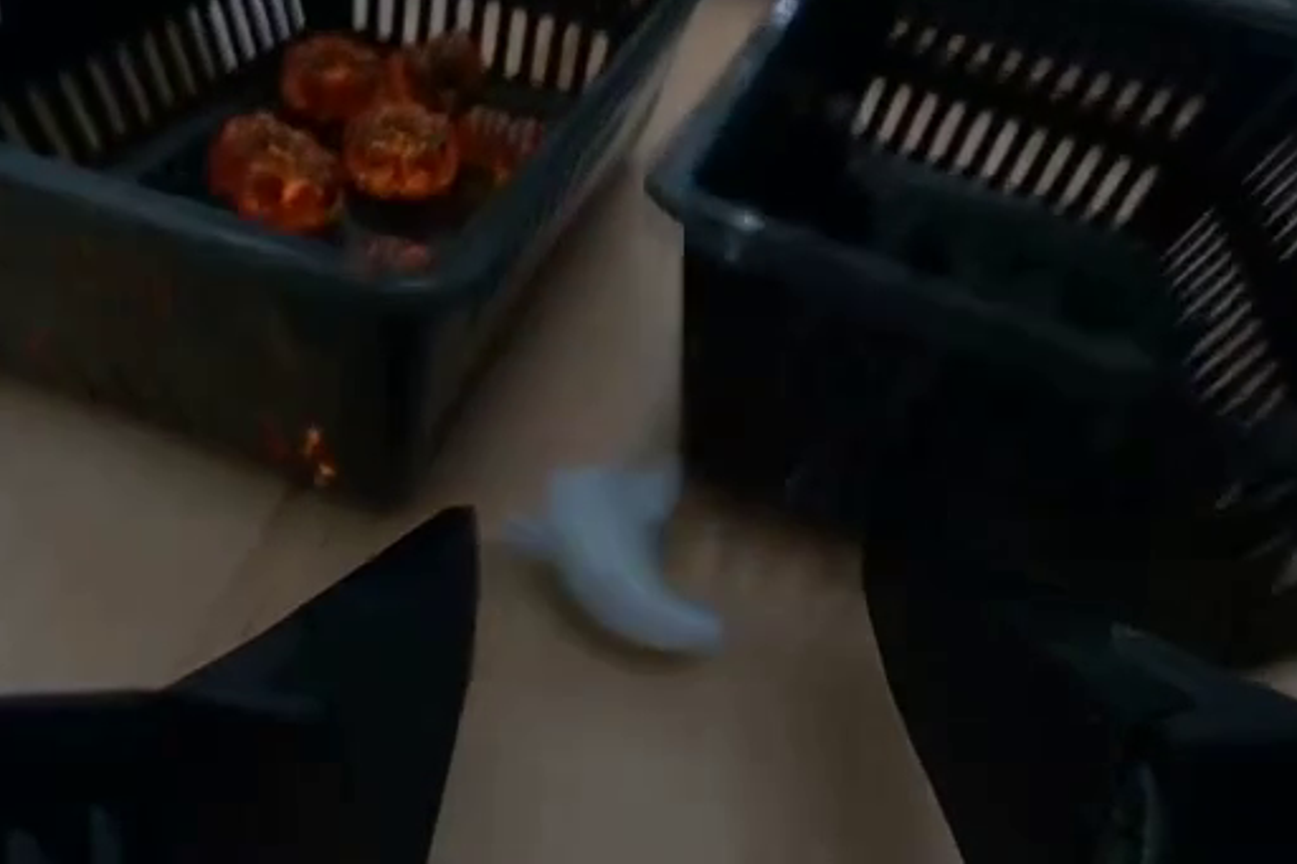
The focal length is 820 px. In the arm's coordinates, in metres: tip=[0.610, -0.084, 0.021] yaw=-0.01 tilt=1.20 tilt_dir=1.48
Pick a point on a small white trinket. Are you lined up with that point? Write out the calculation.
Small white trinket: at (614, 563)
Spot straight below the gripper: (688, 600)
Error right in the image ≈ -0.012 m
Error up in the image ≈ -0.002 m
Image right, in the arm's axes = (cos(yaw), sin(yaw)) = (cos(-0.01), sin(-0.01)) = (1.000, -0.010)
Image up, in the arm's axes = (-sin(yaw), cos(yaw)) = (0.010, 1.000)
Move = error right × image right + error up × image up = -0.012 × (1.000, -0.010) + (-0.002) × (0.010, 1.000) = (-0.012, -0.002) m
Target = tip + move = (0.610, -0.084) + (-0.012, -0.002) = (0.598, -0.086) m
Length of the move = √((-0.012)² + (-0.002)²) = 0.012 m
Lined up (within 0.02 m)? 0.012 < 0.02, so yes
